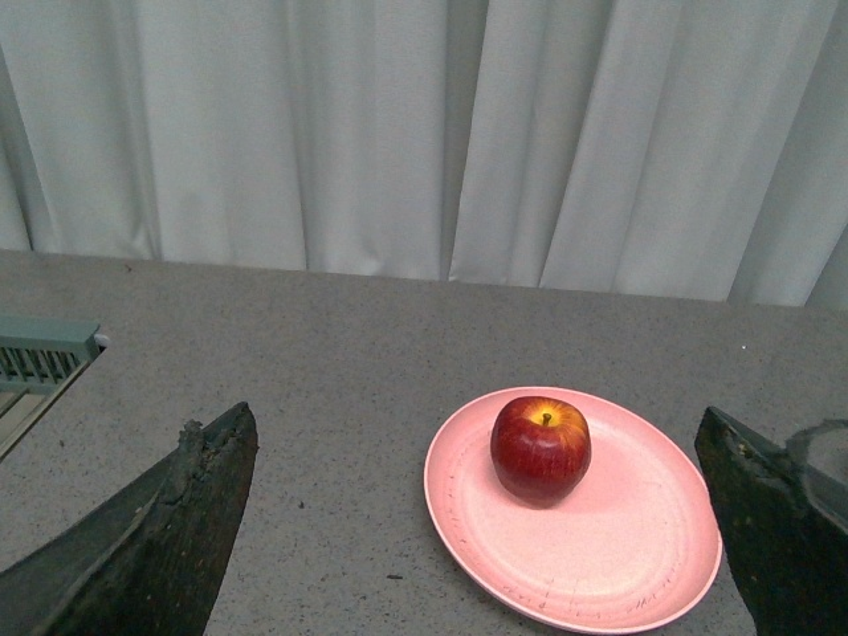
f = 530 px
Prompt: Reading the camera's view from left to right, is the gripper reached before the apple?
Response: yes

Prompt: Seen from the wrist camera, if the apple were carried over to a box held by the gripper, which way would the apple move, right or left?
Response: left

